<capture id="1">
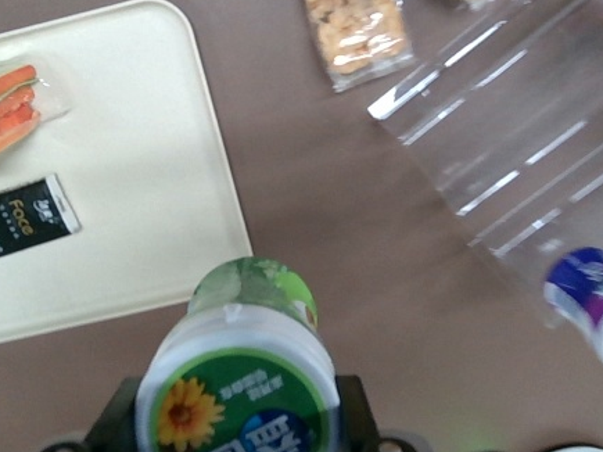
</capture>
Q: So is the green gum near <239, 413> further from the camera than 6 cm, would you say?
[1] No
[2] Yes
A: 2
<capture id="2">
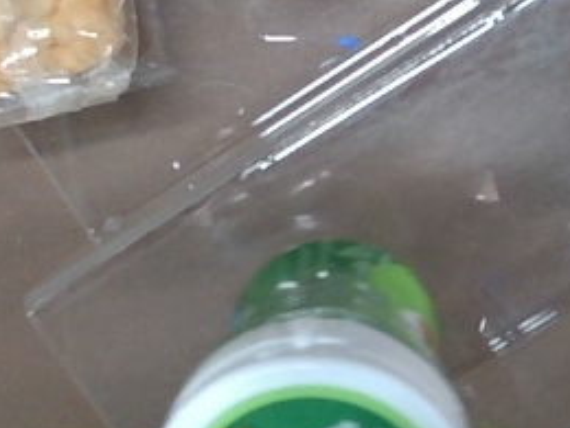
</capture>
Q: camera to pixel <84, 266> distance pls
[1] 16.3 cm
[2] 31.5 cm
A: 2
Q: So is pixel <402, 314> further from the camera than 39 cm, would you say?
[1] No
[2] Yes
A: 1
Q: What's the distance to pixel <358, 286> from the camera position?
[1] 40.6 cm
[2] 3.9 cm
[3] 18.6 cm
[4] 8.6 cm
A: 3
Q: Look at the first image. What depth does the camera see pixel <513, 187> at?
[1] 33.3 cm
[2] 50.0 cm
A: 2
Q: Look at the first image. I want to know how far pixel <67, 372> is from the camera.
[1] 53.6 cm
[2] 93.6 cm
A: 1
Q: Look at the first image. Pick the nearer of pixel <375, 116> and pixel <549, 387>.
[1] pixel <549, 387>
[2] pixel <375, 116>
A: 2
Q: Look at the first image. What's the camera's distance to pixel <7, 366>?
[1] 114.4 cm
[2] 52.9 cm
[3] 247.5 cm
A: 2
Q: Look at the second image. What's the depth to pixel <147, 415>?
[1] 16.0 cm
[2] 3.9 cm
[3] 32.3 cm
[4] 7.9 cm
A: 3
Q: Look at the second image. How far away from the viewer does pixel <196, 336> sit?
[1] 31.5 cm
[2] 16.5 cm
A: 1
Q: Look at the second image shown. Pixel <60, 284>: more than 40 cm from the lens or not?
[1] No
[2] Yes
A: 1
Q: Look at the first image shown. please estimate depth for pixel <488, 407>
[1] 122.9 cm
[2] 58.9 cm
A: 2
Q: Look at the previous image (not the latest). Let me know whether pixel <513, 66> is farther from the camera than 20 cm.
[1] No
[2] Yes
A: 2
